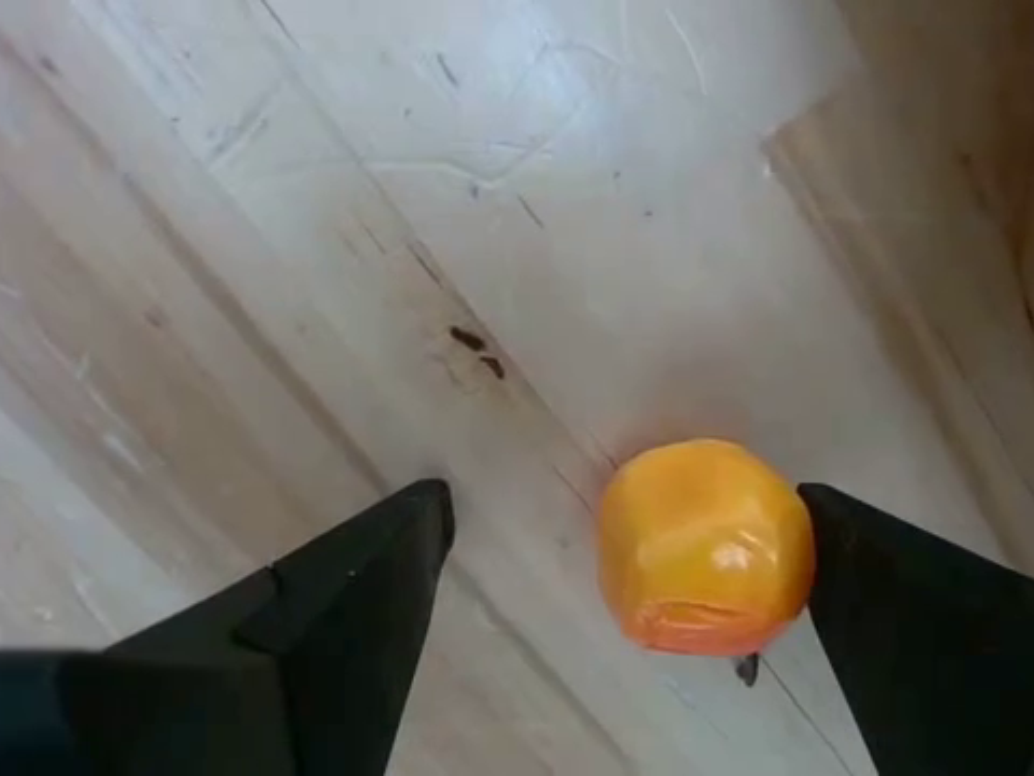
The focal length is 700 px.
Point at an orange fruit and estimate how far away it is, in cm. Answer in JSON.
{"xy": [707, 539], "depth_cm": 8.9}
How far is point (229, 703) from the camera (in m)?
0.05
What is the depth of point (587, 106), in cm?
9.6
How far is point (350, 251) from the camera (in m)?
0.10
